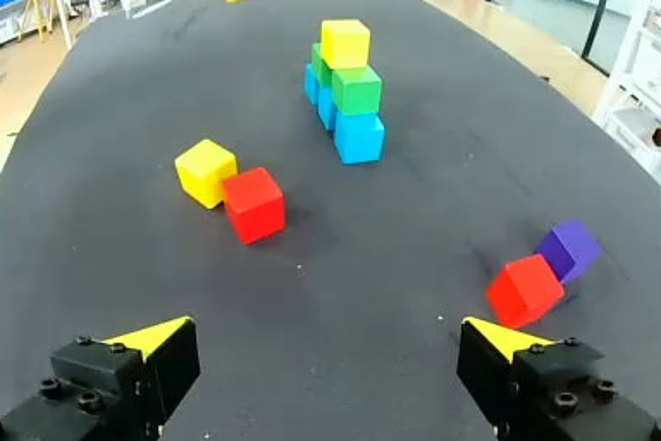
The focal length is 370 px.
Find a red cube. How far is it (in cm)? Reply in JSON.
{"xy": [252, 195], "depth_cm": 20.7}
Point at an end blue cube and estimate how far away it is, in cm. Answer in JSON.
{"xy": [358, 135], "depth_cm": 26.5}
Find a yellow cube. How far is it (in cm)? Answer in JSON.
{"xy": [205, 164], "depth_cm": 22.2}
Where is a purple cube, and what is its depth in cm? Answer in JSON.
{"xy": [568, 247], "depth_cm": 19.6}
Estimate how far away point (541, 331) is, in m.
0.18
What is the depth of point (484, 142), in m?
0.31
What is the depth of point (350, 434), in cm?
14.2
